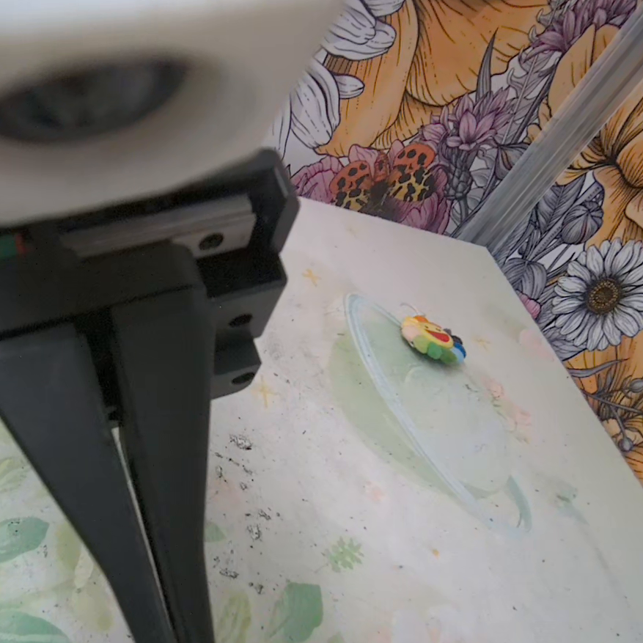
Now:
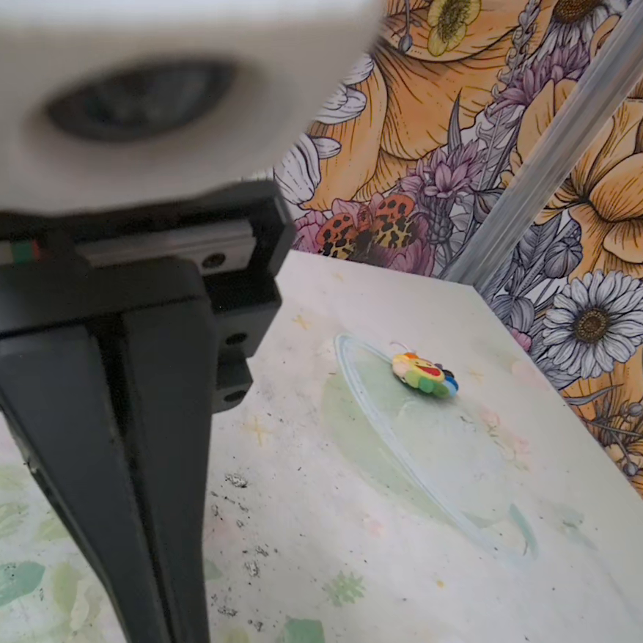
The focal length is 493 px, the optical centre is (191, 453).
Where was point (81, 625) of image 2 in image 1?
[84, 582]
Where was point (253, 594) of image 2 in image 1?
[254, 558]
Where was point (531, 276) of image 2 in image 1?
[547, 240]
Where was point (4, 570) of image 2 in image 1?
[8, 526]
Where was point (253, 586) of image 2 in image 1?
[255, 549]
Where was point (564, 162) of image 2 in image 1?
[595, 117]
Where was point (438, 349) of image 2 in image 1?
[447, 313]
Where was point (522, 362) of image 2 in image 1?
[530, 331]
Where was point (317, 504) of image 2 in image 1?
[320, 468]
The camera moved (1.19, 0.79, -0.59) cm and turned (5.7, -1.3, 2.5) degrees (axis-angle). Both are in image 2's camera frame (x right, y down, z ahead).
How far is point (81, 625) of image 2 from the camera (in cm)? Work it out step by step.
In image 1: (84, 582)
Lens distortion: small, but non-square pixels can throw off triangulation
Depth ~ 28.4 cm
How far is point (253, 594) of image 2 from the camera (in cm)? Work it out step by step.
In image 1: (254, 558)
Lens distortion: small, but non-square pixels can throw off triangulation
Depth ~ 32.6 cm
